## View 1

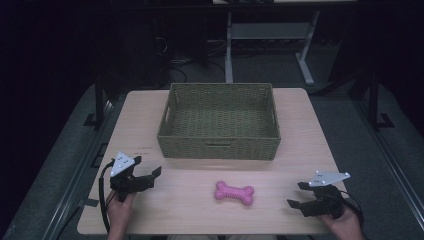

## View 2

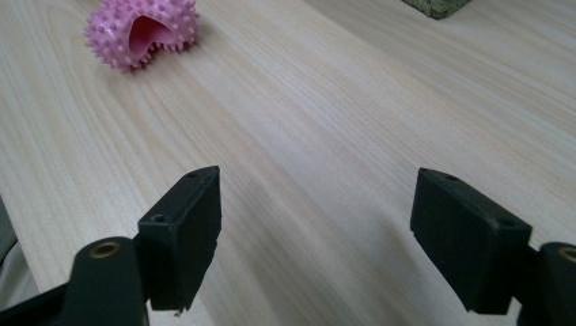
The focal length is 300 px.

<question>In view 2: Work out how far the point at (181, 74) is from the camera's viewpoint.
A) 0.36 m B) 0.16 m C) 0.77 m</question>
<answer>B</answer>
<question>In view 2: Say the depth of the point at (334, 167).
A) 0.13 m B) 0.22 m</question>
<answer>A</answer>
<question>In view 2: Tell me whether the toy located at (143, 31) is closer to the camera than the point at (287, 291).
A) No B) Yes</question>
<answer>A</answer>
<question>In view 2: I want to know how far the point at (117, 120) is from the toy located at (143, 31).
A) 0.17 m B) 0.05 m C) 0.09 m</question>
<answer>B</answer>
